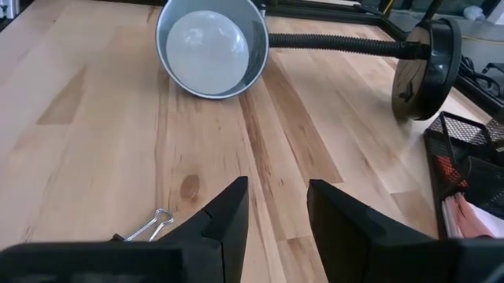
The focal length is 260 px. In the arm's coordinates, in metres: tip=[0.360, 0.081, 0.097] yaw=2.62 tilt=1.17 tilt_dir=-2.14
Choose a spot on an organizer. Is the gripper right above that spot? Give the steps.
Organizer: at (465, 142)
Spot straight below the gripper: (254, 275)
Offset right in the picture ≈ 0.268 m
Offset up in the picture ≈ 0.167 m
Picture right, in the arm's axes = (cos(yaw), sin(yaw)) = (cos(2.62), sin(2.62)) = (-0.867, 0.498)
Picture up, in the arm's axes = (-sin(yaw), cos(yaw)) = (-0.498, -0.867)
Move = offset right × picture right + offset up × picture up = 0.268 × (-0.867, 0.498) + 0.167 × (-0.498, -0.867) = (-0.316, -0.011) m
Target = tip + move = (0.360, 0.081) + (-0.316, -0.011) = (0.044, 0.070) m
Distance to move = √((-0.316)² + (-0.011)²) = 0.316 m
Lined up (within 0.02 m)? 0.316 ≥ 0.02, so no
